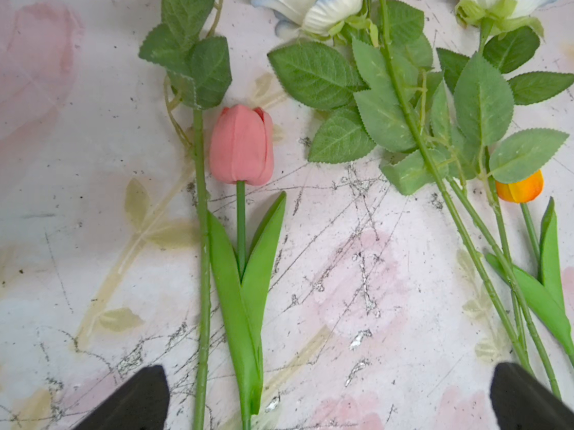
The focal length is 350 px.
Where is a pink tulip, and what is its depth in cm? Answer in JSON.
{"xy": [241, 151], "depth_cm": 18.7}
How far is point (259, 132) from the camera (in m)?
0.193
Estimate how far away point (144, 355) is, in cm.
19.0
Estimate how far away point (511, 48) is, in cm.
29.1
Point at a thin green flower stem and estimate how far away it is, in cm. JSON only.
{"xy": [385, 12], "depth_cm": 23.9}
